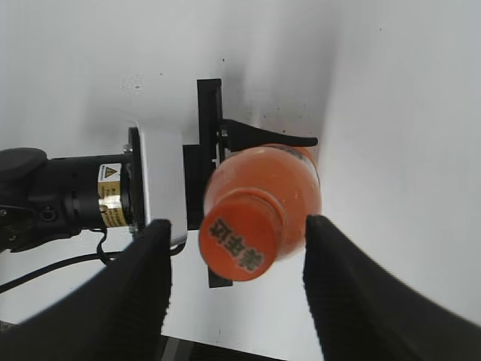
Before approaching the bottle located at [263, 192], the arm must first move 1 centimetre right and 1 centimetre up.
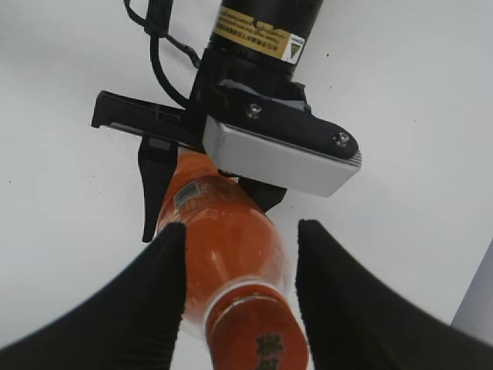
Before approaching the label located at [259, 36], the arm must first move 1 centimetre right and 6 centimetres up.
